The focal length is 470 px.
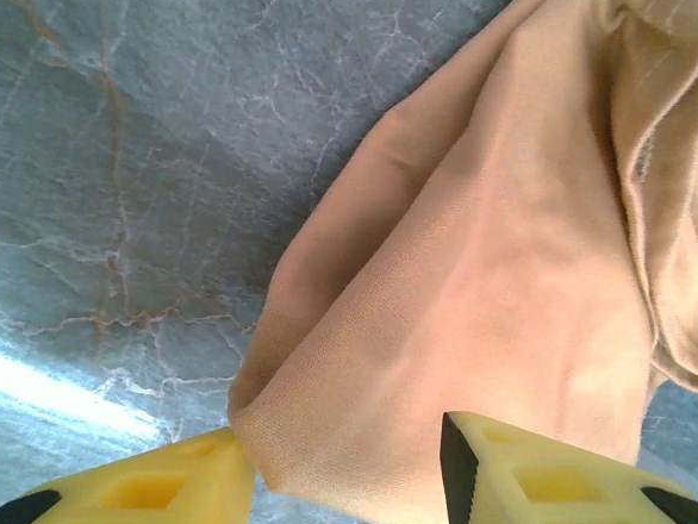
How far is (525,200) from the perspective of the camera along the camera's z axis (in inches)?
5.26

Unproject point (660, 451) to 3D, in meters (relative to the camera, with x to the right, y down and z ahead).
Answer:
(0.210, 0.128, 0.315)

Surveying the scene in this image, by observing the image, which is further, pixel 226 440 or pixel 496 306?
pixel 496 306

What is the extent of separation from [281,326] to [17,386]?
0.06 metres

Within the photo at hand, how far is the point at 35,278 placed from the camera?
0.09 metres

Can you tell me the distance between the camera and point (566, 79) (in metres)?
0.13

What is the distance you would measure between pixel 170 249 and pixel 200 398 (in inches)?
1.63

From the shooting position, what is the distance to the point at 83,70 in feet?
0.26

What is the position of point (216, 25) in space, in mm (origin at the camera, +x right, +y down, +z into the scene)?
(-25, -44, 86)

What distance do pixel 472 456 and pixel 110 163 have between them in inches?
3.23

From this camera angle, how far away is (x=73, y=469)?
107mm

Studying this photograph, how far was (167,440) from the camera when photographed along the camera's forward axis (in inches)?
4.59

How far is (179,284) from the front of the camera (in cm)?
10.2

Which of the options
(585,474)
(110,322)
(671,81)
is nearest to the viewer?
(585,474)

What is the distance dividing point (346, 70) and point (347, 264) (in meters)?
0.04

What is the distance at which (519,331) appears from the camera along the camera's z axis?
0.484 feet

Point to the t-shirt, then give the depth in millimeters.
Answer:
(490, 275), 136 millimeters

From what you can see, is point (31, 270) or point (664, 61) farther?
point (664, 61)
